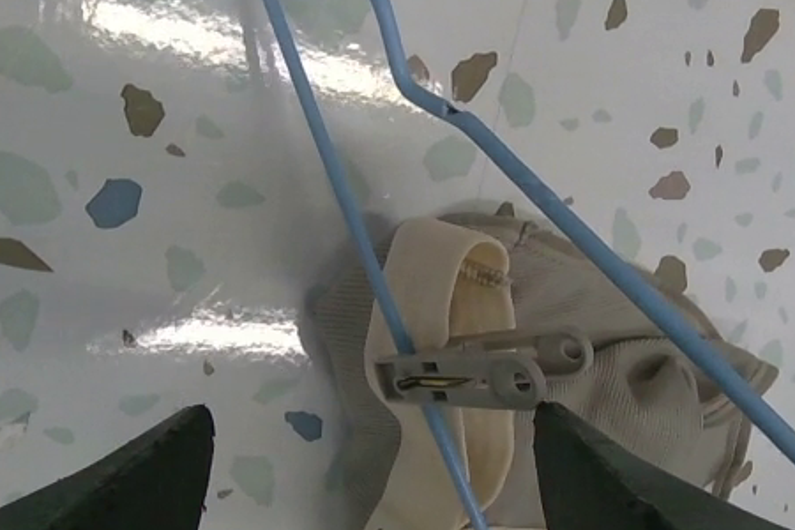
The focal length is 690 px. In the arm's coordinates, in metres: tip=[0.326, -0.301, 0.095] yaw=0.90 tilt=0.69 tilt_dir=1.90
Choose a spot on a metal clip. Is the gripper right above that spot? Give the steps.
Metal clip: at (497, 370)
Going straight down, the gripper lands at: (276, 315)
Error right in the image ~ 0.027 m
Error up in the image ~ 0.008 m, ignoring height (the point only appears below the landing spot because of the viewpoint)
Image right, in the arm's axes = (cos(yaw), sin(yaw)) = (cos(0.90), sin(0.90)) = (0.622, 0.783)
Image up, in the arm's axes = (-sin(yaw), cos(yaw)) = (-0.783, 0.622)
Move = error right * image right + error up * image up = 0.027 * (0.622, 0.783) + 0.008 * (-0.783, 0.622) = (0.011, 0.026) m
New position = tip + move = (0.326, -0.301) + (0.011, 0.026) = (0.337, -0.275) m
Length of the move = sqrt(0.011**2 + 0.026**2) = 0.028 m
Lined up (within 0.02 m)? 0.028 >= 0.02, so no
